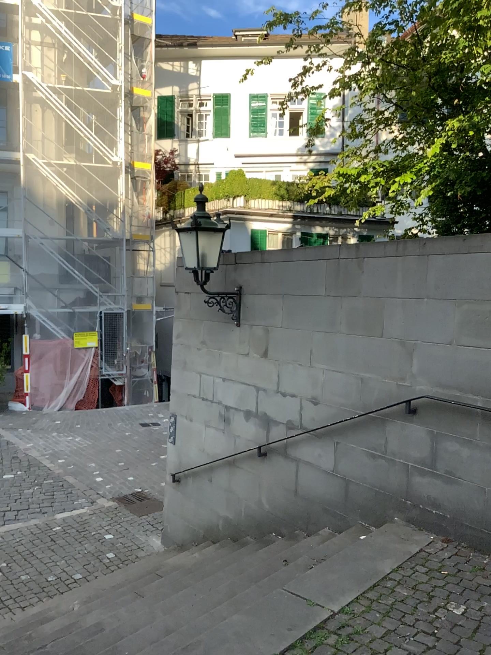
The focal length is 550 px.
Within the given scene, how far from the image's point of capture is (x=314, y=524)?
14.7 feet

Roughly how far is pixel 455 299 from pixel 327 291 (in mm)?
1180

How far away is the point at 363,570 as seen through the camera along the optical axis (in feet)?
10.8

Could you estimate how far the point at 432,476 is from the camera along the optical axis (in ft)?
12.3

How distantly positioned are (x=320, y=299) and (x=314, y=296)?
0.21 ft

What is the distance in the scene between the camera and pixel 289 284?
4.90m

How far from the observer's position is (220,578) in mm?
3549

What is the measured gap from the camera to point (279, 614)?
2861mm

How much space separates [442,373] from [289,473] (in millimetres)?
1718

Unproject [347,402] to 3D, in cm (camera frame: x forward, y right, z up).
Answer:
(438, 83, -65)

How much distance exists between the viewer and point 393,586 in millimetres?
3105

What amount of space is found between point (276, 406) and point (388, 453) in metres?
1.25

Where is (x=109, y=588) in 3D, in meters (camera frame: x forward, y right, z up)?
(4.33, -1.06, -2.12)

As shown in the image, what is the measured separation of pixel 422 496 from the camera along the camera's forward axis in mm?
3793

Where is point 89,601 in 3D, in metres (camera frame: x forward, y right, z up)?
(4.35, -1.23, -2.23)

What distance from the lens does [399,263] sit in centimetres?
402
